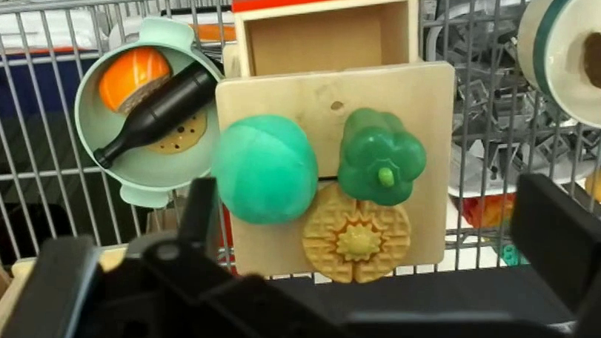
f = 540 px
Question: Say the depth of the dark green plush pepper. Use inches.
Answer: 11.4

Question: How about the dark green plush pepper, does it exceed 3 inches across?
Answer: no

